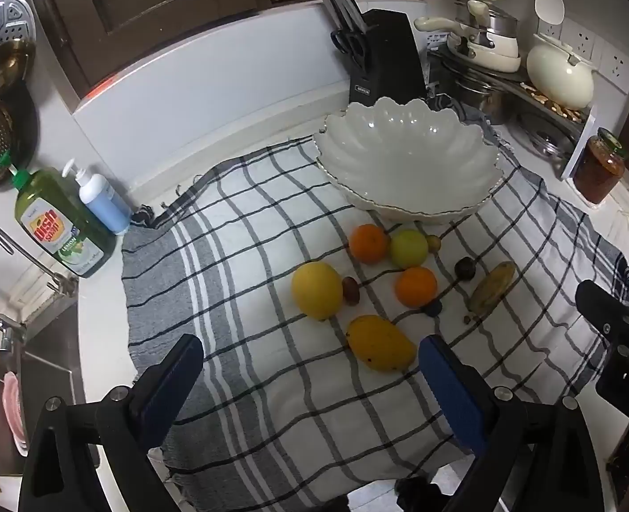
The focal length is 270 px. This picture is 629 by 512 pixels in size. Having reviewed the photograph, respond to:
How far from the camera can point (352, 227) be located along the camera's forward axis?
0.372 metres

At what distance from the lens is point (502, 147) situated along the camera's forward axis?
0.414m

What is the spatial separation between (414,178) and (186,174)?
0.423 metres

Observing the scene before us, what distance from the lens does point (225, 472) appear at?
0.219 metres

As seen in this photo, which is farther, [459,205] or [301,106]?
[301,106]

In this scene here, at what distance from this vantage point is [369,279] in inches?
12.84

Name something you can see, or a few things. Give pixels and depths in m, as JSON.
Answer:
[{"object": "blue bottle", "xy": [103, 198], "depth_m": 0.363}, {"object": "dark plum", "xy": [465, 268], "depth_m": 0.296}, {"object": "black knife block", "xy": [385, 61], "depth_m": 0.383}, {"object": "big yellow citrus", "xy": [316, 290], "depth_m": 0.279}, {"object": "mango", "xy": [381, 343], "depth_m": 0.252}, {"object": "spotted banana", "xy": [492, 287], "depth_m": 0.270}]

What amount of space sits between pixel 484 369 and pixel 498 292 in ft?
0.298

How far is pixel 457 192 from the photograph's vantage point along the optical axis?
370mm

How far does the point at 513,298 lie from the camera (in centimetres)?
28.1

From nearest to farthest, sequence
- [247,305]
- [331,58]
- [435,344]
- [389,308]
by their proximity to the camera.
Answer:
[435,344] → [389,308] → [247,305] → [331,58]

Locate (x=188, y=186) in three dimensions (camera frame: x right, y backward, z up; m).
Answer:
(-0.244, -0.479, 0.137)

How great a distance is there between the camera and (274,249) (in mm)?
369

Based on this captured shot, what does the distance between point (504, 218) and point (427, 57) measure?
16.23 inches

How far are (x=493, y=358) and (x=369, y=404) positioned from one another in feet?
0.504

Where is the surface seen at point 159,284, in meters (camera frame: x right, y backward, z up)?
(-0.234, -0.364, -0.042)

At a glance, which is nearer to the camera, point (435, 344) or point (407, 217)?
point (435, 344)

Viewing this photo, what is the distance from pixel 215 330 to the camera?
1.038 feet
